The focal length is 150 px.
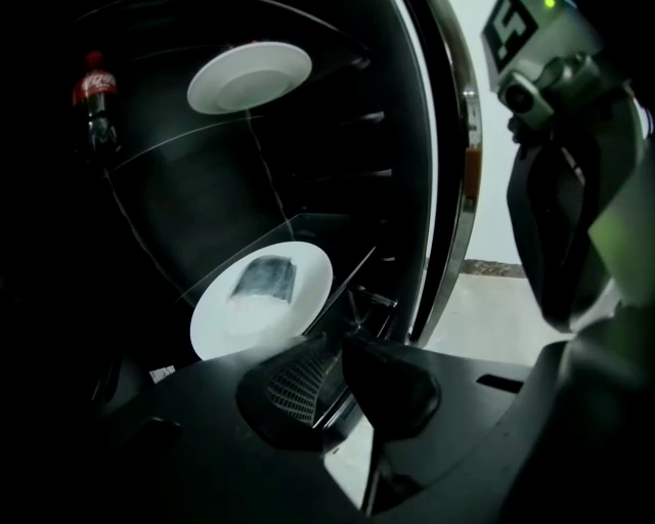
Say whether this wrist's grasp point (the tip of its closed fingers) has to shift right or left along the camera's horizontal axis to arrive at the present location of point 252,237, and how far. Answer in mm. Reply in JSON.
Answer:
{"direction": "left", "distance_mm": 174}

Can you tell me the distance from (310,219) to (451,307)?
626mm

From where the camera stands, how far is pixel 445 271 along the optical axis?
0.716 feet

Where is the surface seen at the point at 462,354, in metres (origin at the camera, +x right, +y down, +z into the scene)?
(0.442, 0.318, 0.381)

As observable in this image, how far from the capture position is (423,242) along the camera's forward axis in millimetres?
204

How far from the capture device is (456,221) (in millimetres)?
167

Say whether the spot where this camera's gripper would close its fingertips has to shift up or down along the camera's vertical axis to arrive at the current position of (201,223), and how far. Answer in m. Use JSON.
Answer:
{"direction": "up", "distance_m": 0.119}

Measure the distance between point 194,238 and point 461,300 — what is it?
854 mm

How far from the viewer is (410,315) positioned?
0.331 meters

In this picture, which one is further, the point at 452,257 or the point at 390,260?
the point at 390,260

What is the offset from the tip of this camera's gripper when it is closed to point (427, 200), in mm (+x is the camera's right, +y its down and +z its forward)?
(111, -129, 56)

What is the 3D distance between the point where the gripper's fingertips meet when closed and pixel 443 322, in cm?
58.4

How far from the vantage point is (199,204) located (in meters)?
0.211

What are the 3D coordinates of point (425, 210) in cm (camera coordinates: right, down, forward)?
(12.0, -6.5, 17.5)

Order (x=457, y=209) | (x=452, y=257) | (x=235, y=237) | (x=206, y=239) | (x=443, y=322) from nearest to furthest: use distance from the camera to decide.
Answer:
1. (x=457, y=209)
2. (x=452, y=257)
3. (x=206, y=239)
4. (x=235, y=237)
5. (x=443, y=322)

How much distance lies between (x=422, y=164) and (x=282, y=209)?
0.291 metres

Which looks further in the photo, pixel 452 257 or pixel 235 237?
pixel 235 237

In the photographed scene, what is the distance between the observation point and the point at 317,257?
15.1 cm

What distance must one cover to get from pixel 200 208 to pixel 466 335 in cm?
82.5

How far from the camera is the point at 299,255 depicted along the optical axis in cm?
15.3

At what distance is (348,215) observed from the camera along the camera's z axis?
25.0 cm

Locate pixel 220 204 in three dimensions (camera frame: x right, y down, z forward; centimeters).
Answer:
(-20.4, -10.5, 24.0)

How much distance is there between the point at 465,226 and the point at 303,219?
27.2 centimetres

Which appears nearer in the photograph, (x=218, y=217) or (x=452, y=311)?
(x=218, y=217)

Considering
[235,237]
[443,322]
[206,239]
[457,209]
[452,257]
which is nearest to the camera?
[457,209]

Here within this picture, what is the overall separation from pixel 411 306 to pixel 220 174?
462mm

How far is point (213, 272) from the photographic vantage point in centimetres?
24.8
